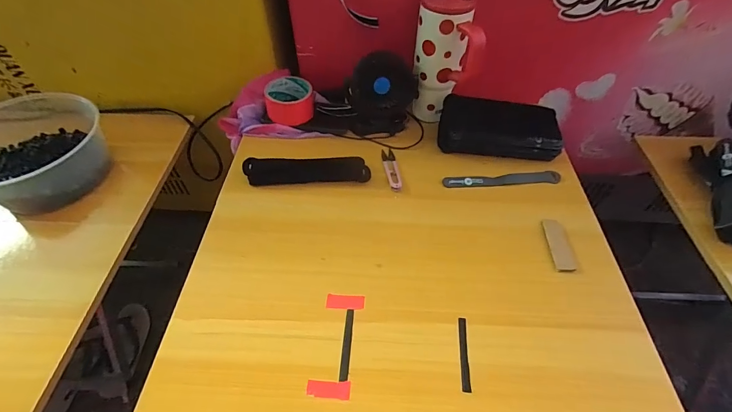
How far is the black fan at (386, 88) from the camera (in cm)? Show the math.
Edge pixels: (382, 50), (382, 133)
Real size ≈ 14.8 cm
Size in pixels = 133 − 50 = 83 px
Focal length ≈ 360 px
Depth = focal length × real size ÷ size in pixels = 360 × 14.8 ÷ 83 = 64.2 cm
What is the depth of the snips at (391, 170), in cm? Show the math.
Edge pixels: (386, 148), (398, 191)
Real size ≈ 7.6 cm
Size in pixels = √((398 − 386)² + (191 − 148)²) = 45 px
Depth = focal length × real size ÷ size in pixels = 360 × 7.6 ÷ 45 = 60.8 cm
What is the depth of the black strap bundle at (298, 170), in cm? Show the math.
Edge pixels: (243, 172), (370, 171)
Real size ≈ 20.9 cm
Size in pixels = √((370 − 243)² + (172 − 171)²) = 127 px
Depth = focal length × real size ÷ size in pixels = 360 × 20.9 ÷ 127 = 59.2 cm
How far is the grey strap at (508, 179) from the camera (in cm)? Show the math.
Edge pixels: (441, 182), (560, 177)
Real size ≈ 19.9 cm
Size in pixels = √((560 − 441)² + (182 − 177)²) = 119 px
Depth = focal length × real size ÷ size in pixels = 360 × 19.9 ÷ 119 = 60.2 cm
